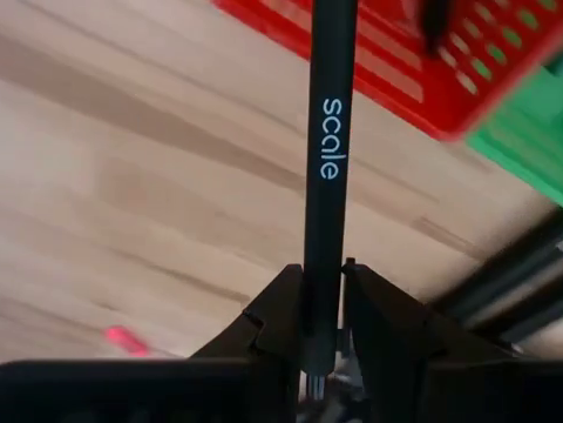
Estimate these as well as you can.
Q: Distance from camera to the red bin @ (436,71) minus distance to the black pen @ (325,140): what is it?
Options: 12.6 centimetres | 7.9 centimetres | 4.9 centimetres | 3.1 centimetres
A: 7.9 centimetres
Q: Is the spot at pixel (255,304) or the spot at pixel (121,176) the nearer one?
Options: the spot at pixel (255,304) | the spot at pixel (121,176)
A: the spot at pixel (255,304)
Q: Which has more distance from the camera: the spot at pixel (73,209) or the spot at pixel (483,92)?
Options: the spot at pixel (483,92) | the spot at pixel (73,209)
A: the spot at pixel (73,209)
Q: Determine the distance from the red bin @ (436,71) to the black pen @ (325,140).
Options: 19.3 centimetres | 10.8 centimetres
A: 10.8 centimetres
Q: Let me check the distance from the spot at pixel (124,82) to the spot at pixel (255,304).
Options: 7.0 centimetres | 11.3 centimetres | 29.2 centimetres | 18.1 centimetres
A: 18.1 centimetres
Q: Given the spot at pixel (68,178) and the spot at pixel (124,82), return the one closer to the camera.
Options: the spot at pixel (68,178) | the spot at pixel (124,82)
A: the spot at pixel (124,82)
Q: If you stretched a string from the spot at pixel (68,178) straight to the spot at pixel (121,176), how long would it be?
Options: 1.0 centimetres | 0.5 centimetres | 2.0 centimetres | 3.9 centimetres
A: 3.9 centimetres
